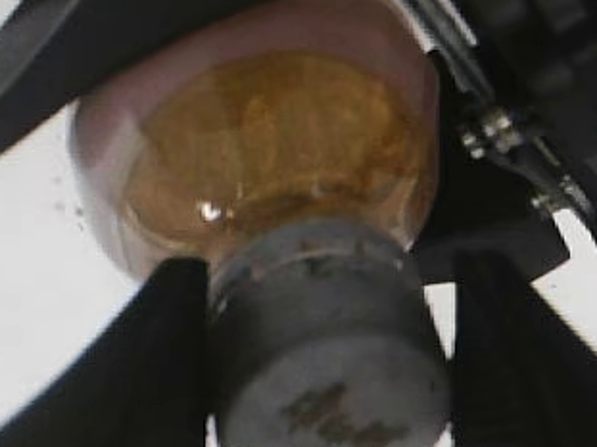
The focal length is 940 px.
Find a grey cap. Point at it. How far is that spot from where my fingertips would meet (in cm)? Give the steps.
Where the fingertips would meet: pixel (337, 328), depth ≈ 12.1 cm
Grey cap: pixel (331, 369), depth ≈ 10.8 cm
Forward = object depth − fingertip depth = 10.8 − 12.1 = -1.3 cm
Right of the fingertips ≈ -0.1 cm
Down from the fingertips ≈ 0.2 cm
Distance = √(forward² + right² + down²) = √((-1.3)² + (-0.1)² + 0.2²) = 1.3 cm
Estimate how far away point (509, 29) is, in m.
0.132
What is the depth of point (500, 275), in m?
0.110
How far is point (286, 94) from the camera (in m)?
0.140
